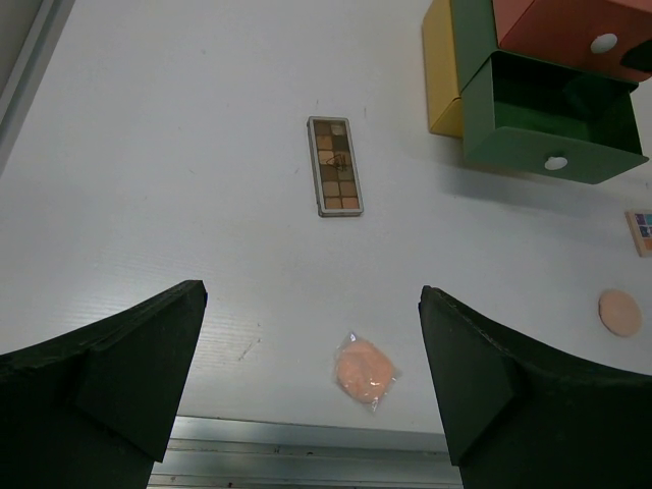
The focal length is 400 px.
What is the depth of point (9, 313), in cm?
35.5
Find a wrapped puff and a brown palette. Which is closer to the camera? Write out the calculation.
Wrapped puff: at (364, 372), depth ≈ 40.3 cm
Brown palette: at (335, 180), depth ≈ 47.1 cm
Depths: 40.3 < 47.1
Closer to the camera: wrapped puff
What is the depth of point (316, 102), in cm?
50.8
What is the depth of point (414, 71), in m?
0.566
